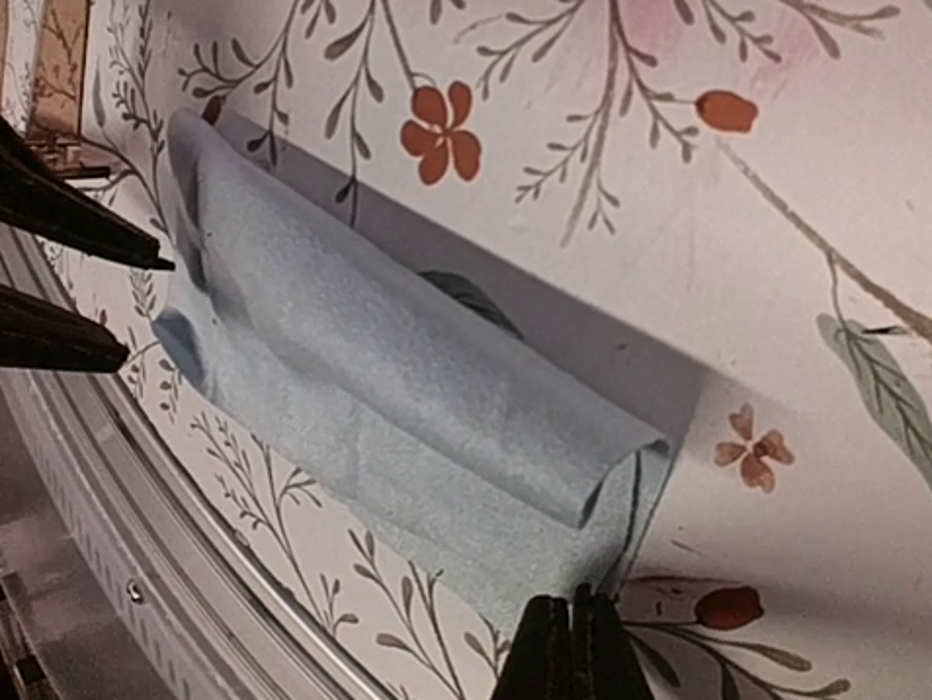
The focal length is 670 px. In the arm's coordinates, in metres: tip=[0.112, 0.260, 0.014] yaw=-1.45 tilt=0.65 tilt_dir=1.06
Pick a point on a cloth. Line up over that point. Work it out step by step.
Cloth: at (505, 478)
Where the gripper would land: (593, 601)
Gap right in the image ≈ -0.003 m
Gap up in the image ≈ 0.028 m
Image right, in the arm's axes = (cos(yaw), sin(yaw)) = (cos(-1.45), sin(-1.45)) = (0.121, -0.993)
Image up, in the arm's axes = (-sin(yaw), cos(yaw)) = (0.993, 0.121)
Move = gap right · image right + gap up · image up = -0.003 · (0.121, -0.993) + 0.028 · (0.993, 0.121) = (0.027, 0.006) m
Goal = tip + move = (0.112, 0.260) + (0.027, 0.006) = (0.139, 0.266) m
Length of the move = √(0.027² + 0.006²) = 0.028 m
Lined up already (within 0.02 m)? 0.028 ≥ 0.02, so no
